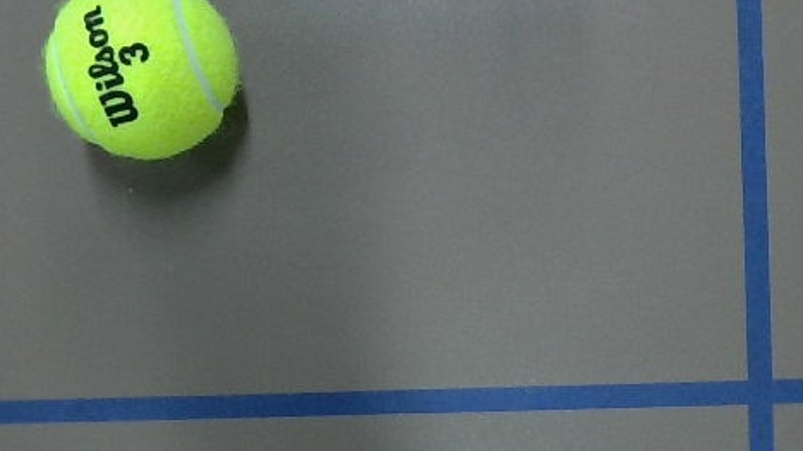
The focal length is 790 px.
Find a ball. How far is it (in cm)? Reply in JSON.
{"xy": [139, 54], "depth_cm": 27.0}
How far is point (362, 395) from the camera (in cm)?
33.2
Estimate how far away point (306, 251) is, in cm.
33.2
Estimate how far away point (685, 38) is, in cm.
32.7
